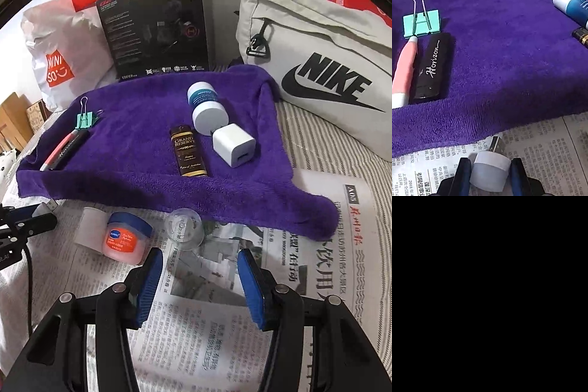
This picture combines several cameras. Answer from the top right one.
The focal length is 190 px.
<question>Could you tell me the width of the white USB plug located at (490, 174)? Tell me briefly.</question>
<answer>0.022 m wide.</answer>
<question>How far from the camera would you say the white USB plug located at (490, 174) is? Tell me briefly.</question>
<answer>About 0.108 m from the camera.</answer>
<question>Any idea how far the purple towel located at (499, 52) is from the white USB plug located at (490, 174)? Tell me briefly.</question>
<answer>They're about 0.116 m apart.</answer>
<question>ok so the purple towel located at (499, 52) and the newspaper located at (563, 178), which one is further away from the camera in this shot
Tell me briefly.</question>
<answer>The purple towel is the farther one.</answer>
